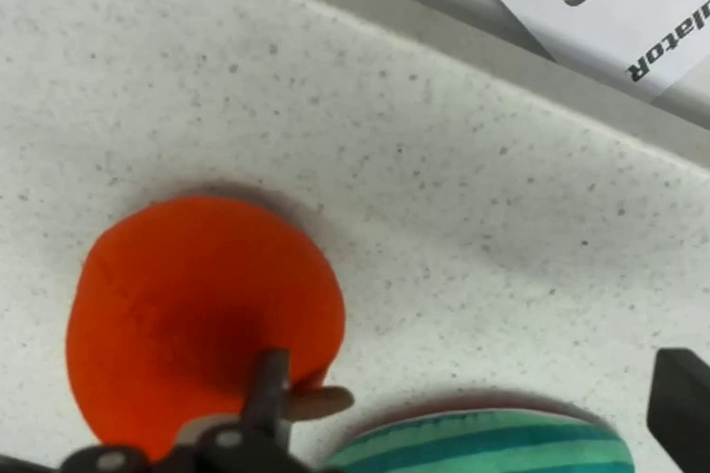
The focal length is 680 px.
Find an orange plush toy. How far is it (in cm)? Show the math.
Location: (195, 313)
Endpoints: (66, 354), (338, 284)
Apparent size = sqrt((338 - 66)^2 + (354 - 284)^2) = 281 px
Actual size ≈ 7.8 cm
Distance from the camera = focal length * actual size / apparent size = 680 * 7.8 / 281 = 18.9 cm
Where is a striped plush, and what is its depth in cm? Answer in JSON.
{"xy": [483, 465], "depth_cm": 22.7}
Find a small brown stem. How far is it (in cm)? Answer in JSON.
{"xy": [324, 402], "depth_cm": 18.4}
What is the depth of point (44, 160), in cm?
21.6
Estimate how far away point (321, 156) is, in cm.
19.7
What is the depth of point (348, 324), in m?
0.242
